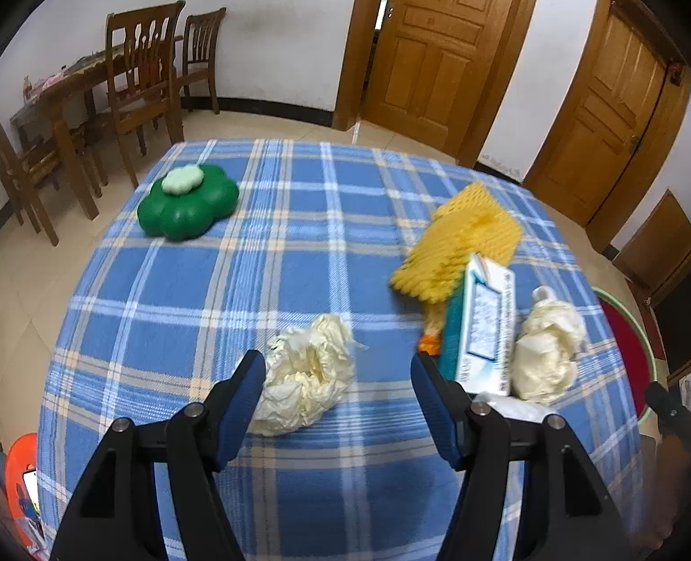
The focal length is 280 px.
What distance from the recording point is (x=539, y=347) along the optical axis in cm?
12.2

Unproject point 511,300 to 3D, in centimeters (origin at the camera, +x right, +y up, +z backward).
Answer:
(11.5, -1.4, -16.4)

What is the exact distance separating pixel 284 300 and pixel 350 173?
0.590ft

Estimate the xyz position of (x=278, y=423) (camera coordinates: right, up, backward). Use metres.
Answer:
(-0.032, -0.068, -0.114)

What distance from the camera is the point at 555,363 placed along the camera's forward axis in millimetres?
122

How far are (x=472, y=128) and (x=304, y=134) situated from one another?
1.100 m

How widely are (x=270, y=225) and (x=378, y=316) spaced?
0.116 m

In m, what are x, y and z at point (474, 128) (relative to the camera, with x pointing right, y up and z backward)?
(0.822, 0.967, -1.413)

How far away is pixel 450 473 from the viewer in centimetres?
12.3

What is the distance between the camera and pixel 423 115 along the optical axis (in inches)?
64.44

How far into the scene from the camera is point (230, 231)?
20.9 centimetres

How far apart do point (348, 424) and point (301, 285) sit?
0.319ft

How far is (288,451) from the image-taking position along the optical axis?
0.123m

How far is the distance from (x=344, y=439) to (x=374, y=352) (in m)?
0.057

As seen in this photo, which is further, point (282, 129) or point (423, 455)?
point (282, 129)

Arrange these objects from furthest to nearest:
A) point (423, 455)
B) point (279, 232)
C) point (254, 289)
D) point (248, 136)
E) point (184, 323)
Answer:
point (248, 136), point (279, 232), point (254, 289), point (184, 323), point (423, 455)

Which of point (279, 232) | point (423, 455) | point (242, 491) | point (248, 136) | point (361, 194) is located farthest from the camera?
point (248, 136)

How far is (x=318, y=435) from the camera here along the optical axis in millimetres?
131

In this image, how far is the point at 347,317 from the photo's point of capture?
0.179m

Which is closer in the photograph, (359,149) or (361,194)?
(361,194)

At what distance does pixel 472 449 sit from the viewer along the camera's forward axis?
0.202 feet

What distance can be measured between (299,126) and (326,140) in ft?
0.893

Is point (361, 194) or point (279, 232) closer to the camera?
point (279, 232)
